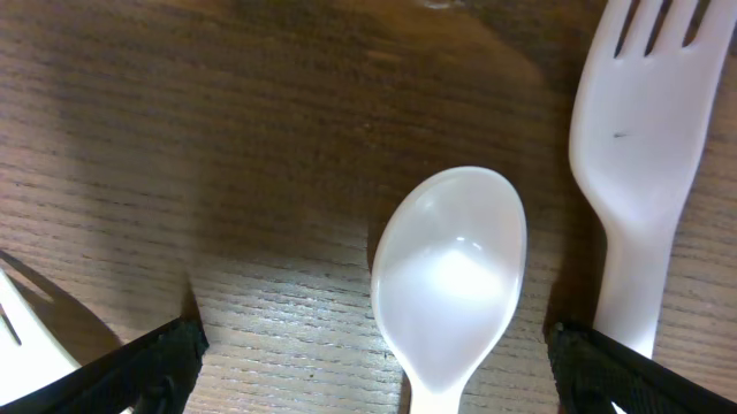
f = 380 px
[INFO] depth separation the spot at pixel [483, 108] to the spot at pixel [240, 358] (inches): 1.0
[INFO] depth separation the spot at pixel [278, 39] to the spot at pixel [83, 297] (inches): 0.9
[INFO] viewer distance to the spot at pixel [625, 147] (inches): 2.9
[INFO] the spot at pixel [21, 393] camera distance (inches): 3.6
